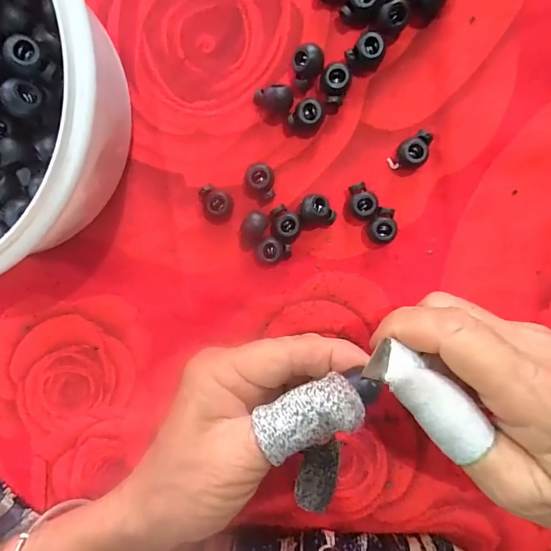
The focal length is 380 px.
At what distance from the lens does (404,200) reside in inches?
8.24

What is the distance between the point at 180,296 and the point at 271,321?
0.178 feet

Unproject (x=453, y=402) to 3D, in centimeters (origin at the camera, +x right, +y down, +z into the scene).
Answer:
(6.7, 4.8, 14.5)

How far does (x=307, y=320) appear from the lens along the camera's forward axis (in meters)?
0.22

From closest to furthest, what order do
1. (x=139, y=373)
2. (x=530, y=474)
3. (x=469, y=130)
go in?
1. (x=530, y=474)
2. (x=469, y=130)
3. (x=139, y=373)

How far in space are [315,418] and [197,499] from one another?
5.6 centimetres

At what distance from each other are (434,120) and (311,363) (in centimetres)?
13.9

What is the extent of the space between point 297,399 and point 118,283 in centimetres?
12.6

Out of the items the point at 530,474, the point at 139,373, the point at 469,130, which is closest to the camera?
the point at 530,474

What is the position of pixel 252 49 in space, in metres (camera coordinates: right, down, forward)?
(-0.012, -0.117, 0.198)

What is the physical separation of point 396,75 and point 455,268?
10.6 centimetres

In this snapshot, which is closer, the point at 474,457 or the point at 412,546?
the point at 474,457

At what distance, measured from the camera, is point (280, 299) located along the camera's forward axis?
21.9 cm

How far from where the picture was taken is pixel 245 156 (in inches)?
8.15

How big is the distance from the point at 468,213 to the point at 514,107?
2.17 inches

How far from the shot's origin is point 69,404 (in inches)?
9.11

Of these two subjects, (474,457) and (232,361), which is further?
(232,361)

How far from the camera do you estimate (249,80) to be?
0.657 ft

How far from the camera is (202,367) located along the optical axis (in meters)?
0.17

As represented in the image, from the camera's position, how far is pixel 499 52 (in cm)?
18.9

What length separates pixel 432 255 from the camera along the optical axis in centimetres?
21.2

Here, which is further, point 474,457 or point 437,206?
point 437,206

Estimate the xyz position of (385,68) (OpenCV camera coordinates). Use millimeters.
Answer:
(57, -107, 198)
